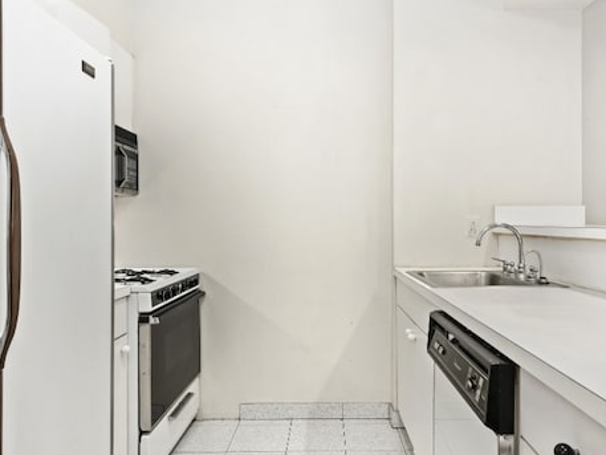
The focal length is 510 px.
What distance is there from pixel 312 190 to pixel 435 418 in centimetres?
161

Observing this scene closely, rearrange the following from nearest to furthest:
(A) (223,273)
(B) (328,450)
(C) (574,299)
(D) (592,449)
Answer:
(D) (592,449)
(C) (574,299)
(B) (328,450)
(A) (223,273)

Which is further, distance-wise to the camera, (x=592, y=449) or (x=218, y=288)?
(x=218, y=288)

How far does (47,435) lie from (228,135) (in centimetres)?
205

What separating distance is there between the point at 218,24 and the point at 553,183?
2205mm

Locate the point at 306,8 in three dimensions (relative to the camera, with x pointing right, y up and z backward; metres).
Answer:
(0.03, 1.32, -3.07)

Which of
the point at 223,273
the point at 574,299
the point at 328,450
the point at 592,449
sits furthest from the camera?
the point at 223,273

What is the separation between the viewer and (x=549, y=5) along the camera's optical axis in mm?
2856

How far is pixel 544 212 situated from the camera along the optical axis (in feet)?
9.13

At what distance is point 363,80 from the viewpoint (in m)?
3.05

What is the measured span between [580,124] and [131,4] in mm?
2745

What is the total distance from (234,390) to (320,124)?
1.68 m

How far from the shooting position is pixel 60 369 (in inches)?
57.2

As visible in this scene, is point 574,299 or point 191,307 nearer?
point 574,299

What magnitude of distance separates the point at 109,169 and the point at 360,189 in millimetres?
1638

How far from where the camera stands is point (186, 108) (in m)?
3.12

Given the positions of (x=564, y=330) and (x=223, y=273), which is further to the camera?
(x=223, y=273)

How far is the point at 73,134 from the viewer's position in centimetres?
152

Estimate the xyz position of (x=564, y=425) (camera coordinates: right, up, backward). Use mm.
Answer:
(461, -349, -877)

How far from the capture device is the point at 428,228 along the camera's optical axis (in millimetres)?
2932

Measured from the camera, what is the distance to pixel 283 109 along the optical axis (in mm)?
3083

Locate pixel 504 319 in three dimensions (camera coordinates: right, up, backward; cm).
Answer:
(54, -24, -134)

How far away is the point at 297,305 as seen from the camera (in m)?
3.09
